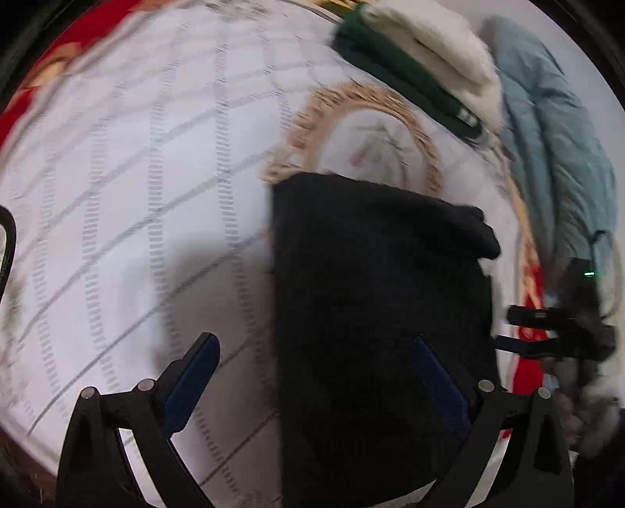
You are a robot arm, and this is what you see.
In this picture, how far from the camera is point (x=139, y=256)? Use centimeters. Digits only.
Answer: 13.3
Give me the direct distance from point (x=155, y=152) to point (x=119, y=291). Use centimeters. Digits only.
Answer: 10.6
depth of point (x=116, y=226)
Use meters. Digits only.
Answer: 0.127
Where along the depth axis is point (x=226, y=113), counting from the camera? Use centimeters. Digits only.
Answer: 17.4
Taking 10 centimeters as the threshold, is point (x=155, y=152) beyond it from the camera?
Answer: Yes
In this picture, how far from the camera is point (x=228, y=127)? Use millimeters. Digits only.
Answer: 173
